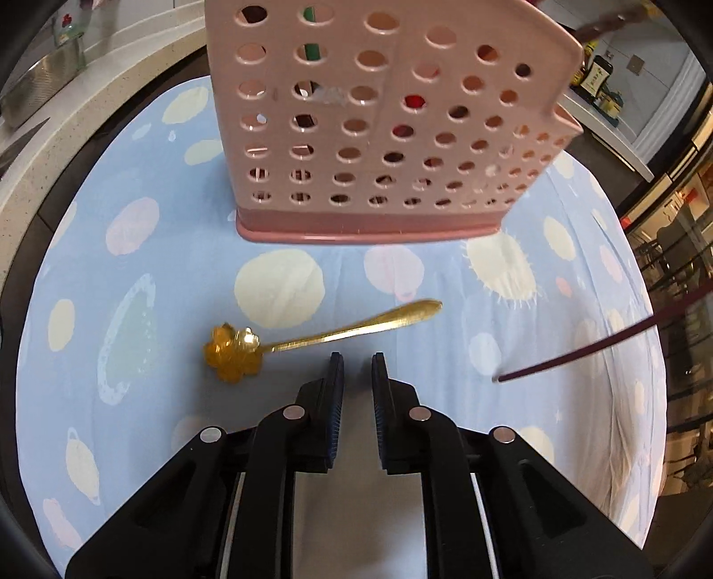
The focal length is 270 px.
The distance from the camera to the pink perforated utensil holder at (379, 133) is 9.2cm.
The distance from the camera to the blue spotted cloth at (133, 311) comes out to 11.2cm.
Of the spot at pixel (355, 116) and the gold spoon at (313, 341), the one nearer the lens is the spot at pixel (355, 116).
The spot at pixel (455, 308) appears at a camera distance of 14.8cm.
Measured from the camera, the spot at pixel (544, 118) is 8.3cm away.
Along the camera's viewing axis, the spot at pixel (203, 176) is 15.7cm out.
